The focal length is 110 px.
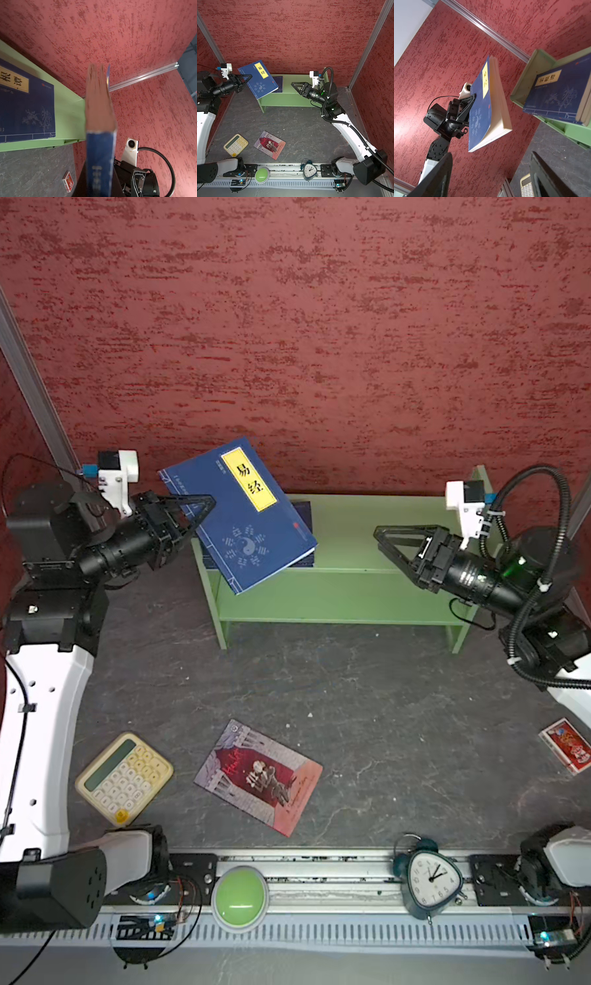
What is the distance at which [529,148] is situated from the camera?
0.71m

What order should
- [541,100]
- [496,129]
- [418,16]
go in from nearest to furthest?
[496,129], [541,100], [418,16]

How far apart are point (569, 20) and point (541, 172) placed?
21.18 inches

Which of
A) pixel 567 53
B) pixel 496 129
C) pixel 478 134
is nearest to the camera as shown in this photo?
pixel 496 129

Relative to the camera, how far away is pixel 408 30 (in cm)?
64.3

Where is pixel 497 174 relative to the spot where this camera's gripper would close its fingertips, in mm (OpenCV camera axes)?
(38, 431, 656)

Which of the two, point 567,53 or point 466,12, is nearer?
point 567,53

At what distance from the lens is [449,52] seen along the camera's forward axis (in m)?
0.68

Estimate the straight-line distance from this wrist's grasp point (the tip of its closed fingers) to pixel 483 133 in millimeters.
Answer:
110

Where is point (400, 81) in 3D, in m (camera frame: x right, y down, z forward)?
(-0.540, -0.093, 0.630)

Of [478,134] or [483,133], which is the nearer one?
[483,133]

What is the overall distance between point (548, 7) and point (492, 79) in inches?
15.68

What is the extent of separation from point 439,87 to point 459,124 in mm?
434

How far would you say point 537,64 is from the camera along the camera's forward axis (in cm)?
39.1

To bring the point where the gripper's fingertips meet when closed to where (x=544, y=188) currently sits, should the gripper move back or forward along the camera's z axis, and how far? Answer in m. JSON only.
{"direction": "back", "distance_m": 0.023}

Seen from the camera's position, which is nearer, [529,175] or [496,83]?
[496,83]

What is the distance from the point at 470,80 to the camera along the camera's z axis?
71.0 centimetres

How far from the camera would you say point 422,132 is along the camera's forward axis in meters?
0.66

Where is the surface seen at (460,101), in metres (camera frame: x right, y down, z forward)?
(-0.100, 0.008, 0.342)

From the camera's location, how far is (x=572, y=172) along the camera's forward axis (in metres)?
0.44

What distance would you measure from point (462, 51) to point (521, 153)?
760 mm

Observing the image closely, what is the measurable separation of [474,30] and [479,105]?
2.077ft

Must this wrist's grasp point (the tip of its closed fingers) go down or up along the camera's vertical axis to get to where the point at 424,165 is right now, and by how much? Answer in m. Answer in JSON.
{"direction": "down", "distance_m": 0.153}

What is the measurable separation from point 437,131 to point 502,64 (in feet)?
1.84

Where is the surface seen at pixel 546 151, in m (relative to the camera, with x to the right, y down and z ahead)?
(0.281, 0.258, 0.591)

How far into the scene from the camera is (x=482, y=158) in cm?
72.9

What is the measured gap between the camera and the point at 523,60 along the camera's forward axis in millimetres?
770
